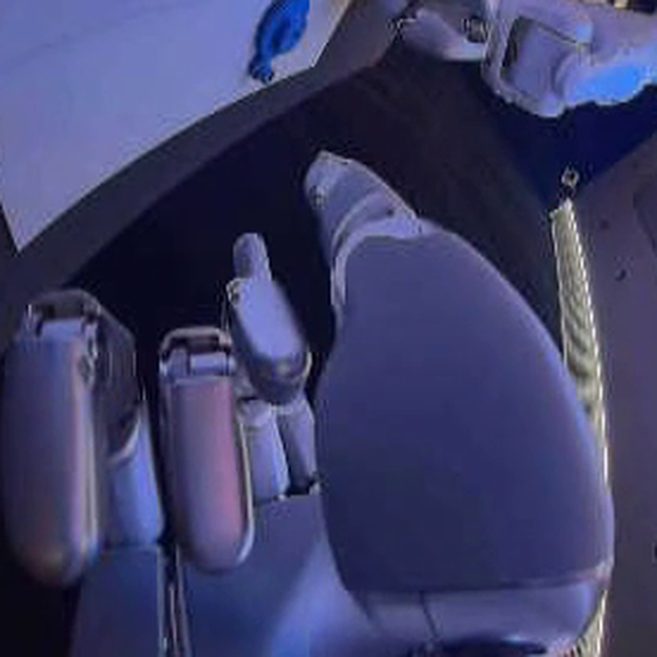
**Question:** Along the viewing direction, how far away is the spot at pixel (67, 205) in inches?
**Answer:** Approx. 6.7 inches.

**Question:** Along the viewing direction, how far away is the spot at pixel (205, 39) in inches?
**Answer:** Approx. 7.0 inches.

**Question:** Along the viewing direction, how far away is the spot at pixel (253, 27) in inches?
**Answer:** Approx. 8.3 inches.

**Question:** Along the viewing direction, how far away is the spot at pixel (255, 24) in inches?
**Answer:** Approx. 8.3 inches.

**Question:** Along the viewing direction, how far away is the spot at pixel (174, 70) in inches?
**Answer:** Approx. 6.9 inches.

